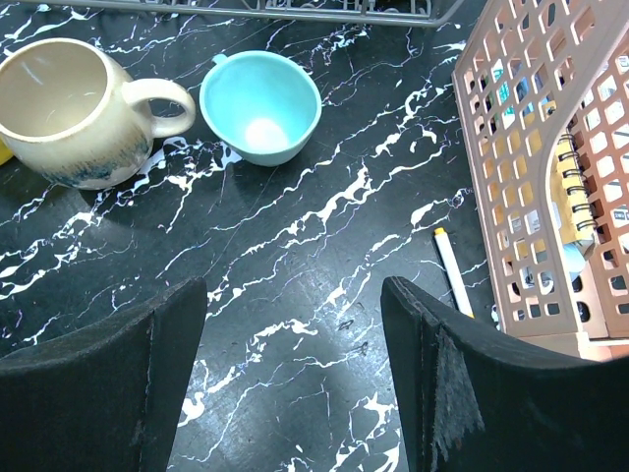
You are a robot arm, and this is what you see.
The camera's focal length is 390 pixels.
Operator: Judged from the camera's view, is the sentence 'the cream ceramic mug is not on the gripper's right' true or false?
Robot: true
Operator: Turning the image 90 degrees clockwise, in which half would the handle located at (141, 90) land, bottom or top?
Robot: top
